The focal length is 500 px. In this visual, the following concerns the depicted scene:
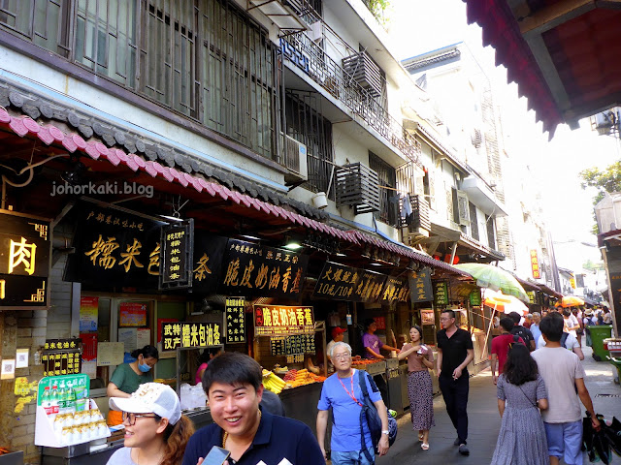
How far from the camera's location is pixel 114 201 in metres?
5.93

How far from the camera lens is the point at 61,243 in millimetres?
6359

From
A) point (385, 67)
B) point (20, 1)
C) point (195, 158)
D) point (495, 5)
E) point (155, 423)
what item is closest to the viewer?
point (155, 423)

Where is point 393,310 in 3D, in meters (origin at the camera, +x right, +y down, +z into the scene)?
(2.79, 2.63, 16.88)

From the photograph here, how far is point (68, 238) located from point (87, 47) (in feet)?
8.39

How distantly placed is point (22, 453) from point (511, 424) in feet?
17.0

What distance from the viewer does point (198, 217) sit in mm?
7332

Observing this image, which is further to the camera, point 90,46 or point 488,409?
point 488,409

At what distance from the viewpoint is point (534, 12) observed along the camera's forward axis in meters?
3.75

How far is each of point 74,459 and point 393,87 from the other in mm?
16770

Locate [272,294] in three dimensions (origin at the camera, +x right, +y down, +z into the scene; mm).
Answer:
(-671, 1096, 8773)

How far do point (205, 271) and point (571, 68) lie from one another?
5.13 meters

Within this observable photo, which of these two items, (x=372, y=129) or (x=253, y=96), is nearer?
(x=253, y=96)

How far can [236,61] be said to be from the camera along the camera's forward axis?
9.36m

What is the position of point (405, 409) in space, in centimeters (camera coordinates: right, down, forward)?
(240, 449, 1270)

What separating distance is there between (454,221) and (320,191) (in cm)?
1233

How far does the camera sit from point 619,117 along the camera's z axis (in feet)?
29.0

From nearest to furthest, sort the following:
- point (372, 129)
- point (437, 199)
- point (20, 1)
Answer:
point (20, 1) → point (372, 129) → point (437, 199)

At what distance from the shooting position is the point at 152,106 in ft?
24.2

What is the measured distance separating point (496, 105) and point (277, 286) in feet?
110

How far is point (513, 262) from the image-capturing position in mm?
33875

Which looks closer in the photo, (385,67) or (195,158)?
(195,158)

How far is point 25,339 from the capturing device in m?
5.74
